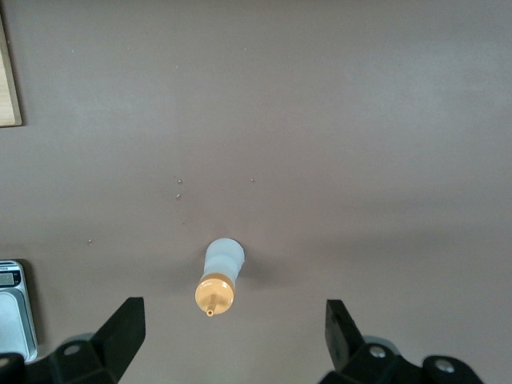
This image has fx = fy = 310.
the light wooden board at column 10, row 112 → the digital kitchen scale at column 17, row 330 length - 0.392 m
